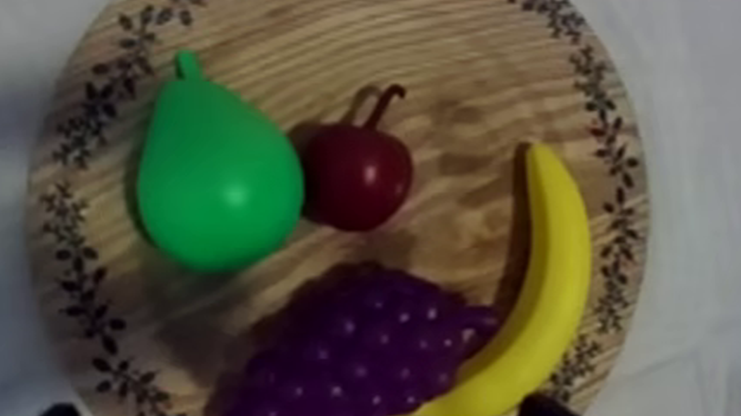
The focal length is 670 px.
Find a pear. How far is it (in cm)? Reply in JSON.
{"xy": [222, 177], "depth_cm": 25.8}
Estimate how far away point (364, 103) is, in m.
0.319
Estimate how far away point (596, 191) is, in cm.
34.3
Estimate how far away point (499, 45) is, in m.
0.322
